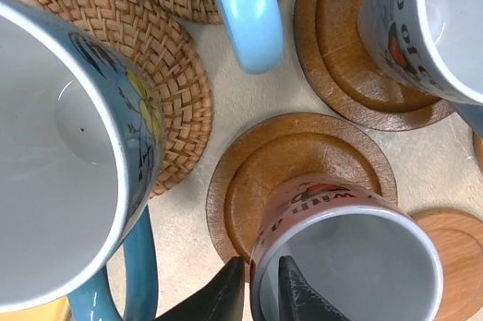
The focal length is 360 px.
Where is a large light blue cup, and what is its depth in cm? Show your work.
Location: (247, 1)
Edge pixels: (226, 29), (279, 11)
Size in the image = √((279 - 226)² + (29 - 11)²) = 56 px
Real size ≈ 1.4 cm
Depth = focal length · real size / size in the image = 360 · 1.4 / 56 = 9.0 cm
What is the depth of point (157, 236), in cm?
21.2
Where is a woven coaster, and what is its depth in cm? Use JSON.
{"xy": [120, 17], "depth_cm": 17.0}
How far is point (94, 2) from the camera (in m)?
0.167
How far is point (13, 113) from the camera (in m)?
0.145
